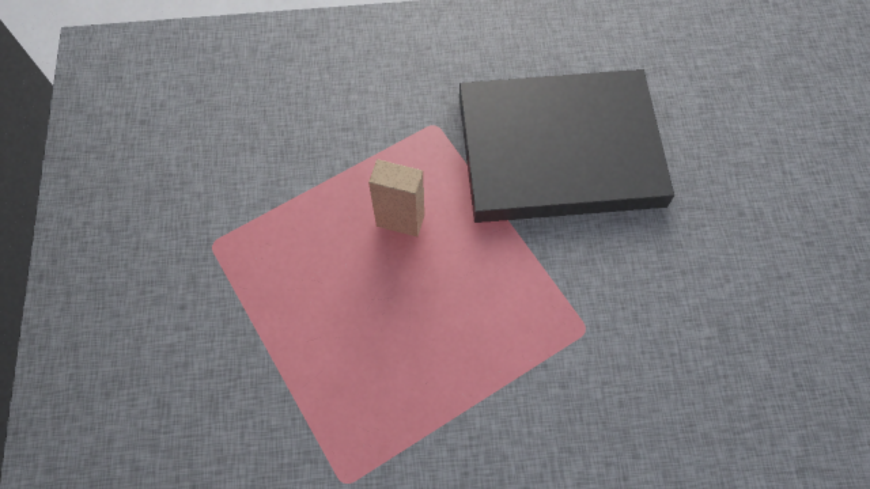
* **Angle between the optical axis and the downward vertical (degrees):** 24
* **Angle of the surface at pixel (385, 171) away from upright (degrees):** 90
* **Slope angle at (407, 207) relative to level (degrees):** 90
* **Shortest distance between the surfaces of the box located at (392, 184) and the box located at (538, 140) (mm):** 58
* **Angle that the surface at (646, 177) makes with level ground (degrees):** 0
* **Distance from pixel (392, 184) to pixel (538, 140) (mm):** 212
